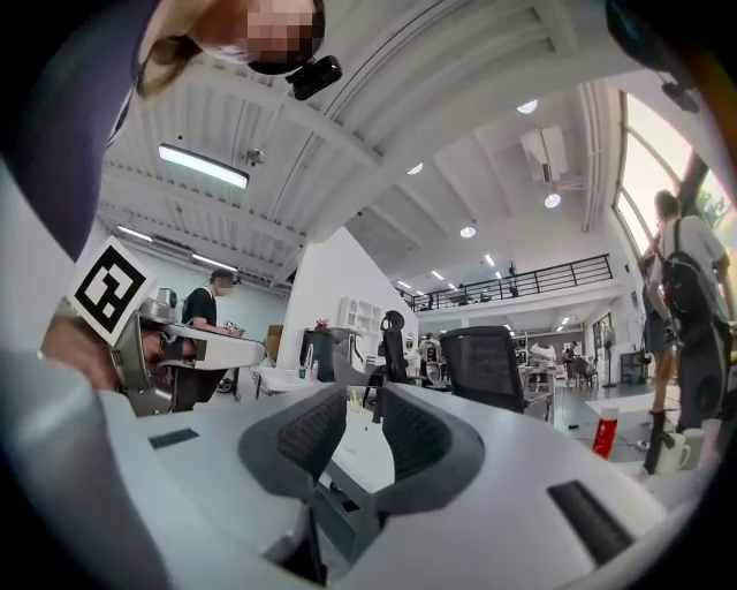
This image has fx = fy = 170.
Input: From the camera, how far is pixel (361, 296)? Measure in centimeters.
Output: approximately 388 cm
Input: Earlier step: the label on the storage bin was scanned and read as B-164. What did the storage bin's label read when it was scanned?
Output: The storage bin's label read B-164.
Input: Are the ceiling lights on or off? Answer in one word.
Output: On
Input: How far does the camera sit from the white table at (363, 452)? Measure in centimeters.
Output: approximately 51 cm
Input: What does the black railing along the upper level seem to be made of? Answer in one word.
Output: Metal
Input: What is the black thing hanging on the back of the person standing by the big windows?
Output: A backpack
